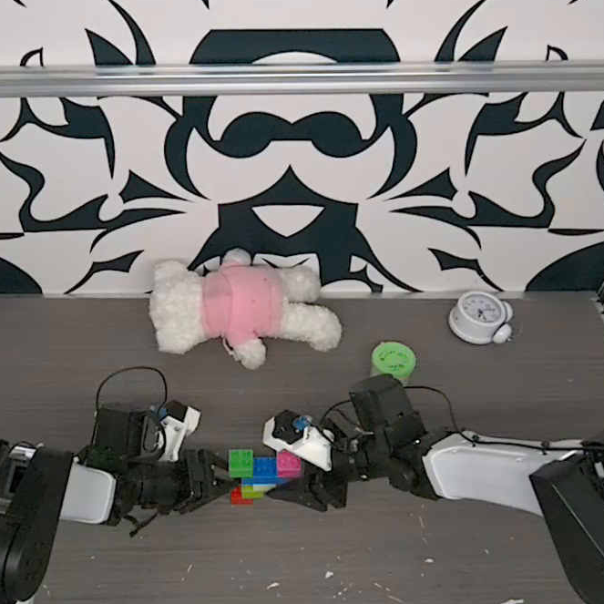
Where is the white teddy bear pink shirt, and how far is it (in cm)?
(241, 302), 109.5 cm
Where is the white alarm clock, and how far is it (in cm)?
(479, 316), 116.0 cm
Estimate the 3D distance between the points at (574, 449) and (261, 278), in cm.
62.7
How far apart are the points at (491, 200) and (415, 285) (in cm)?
20.3
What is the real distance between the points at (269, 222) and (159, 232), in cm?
18.6
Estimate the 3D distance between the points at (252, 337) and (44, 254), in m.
0.401
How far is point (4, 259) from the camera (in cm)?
121.3
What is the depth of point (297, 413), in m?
0.825
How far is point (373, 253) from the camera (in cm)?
121.8
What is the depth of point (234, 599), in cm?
89.4
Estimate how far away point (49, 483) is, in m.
0.562
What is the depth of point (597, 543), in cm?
52.1
